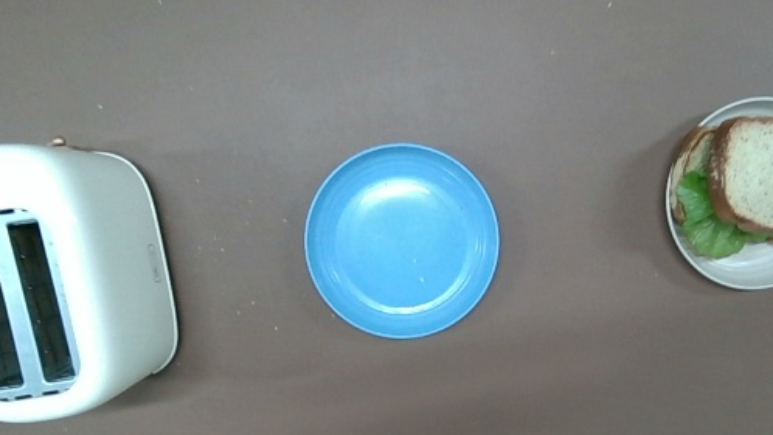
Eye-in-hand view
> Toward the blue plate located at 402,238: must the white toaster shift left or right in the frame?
right
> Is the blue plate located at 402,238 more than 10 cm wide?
yes
